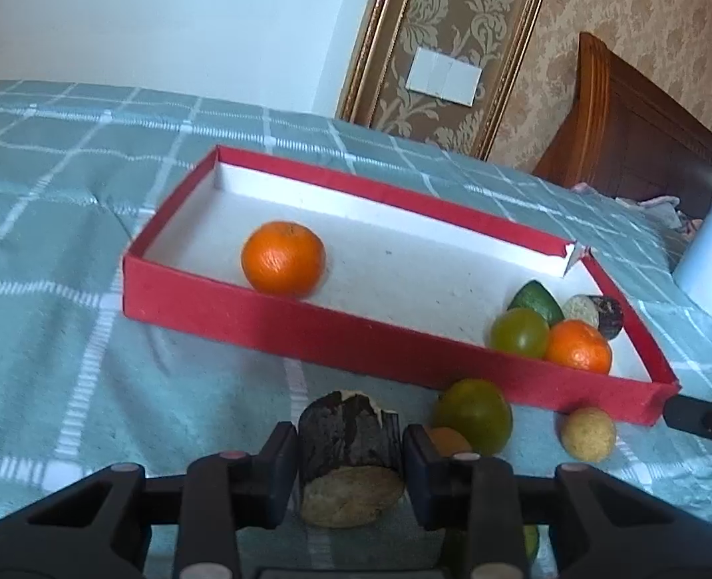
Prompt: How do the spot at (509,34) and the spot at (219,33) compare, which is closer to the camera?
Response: spot at (219,33)

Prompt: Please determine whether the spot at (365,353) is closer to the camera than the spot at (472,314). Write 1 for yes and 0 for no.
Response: 1

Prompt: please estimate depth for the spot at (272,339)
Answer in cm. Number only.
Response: 22.2

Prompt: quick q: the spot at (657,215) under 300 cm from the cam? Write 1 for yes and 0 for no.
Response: 1

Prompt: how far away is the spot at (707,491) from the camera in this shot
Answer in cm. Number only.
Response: 22.4

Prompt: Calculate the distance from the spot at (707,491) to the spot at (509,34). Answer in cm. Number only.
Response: 100.5

